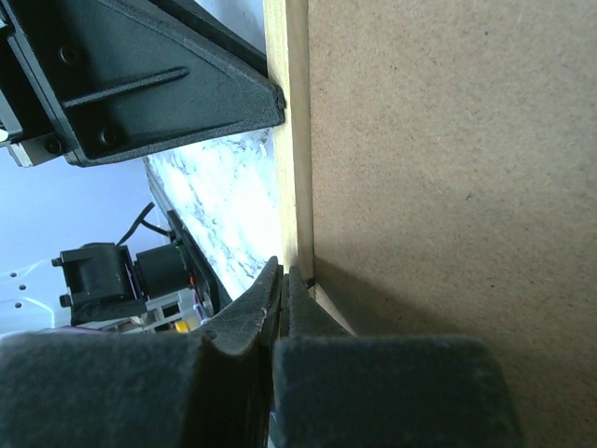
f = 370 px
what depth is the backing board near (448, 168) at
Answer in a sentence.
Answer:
I'd estimate 8.3 cm.
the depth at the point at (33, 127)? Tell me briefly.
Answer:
13.0 cm from the camera.
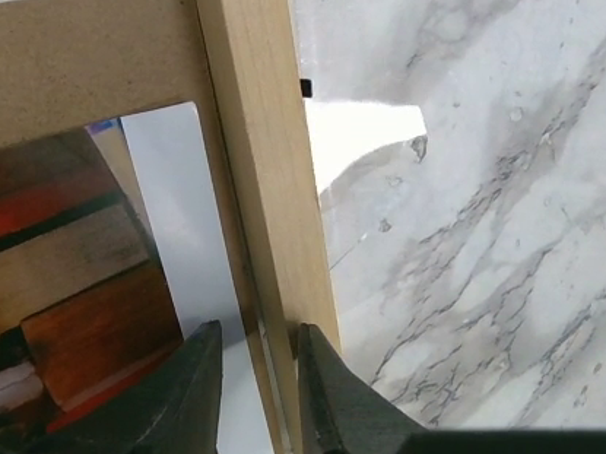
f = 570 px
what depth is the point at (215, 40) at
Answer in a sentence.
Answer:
I'd estimate 12.7 cm.
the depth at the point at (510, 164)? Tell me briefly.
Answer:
19.6 cm from the camera.
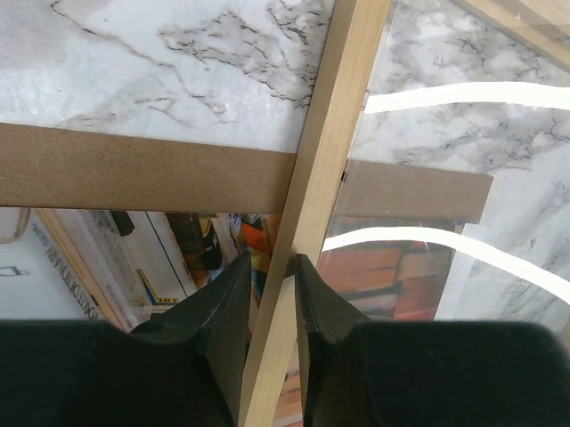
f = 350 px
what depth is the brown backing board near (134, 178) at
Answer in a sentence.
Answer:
I'd estimate 12.9 cm.
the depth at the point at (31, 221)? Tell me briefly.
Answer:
11.9 cm from the camera.
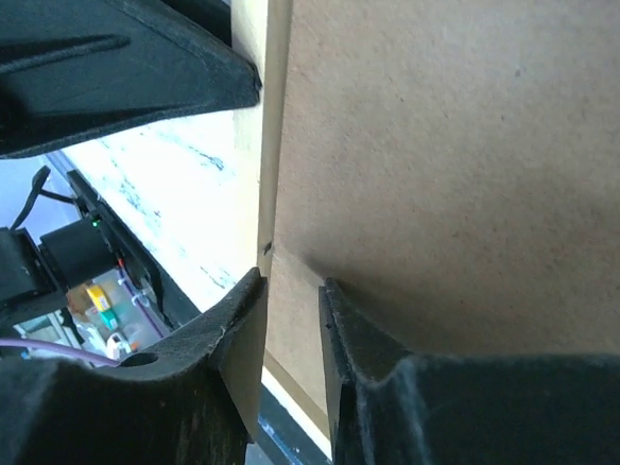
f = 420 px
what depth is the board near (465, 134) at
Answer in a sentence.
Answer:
I'd estimate 9.2 cm.
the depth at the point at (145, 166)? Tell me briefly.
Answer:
28.0 cm from the camera.
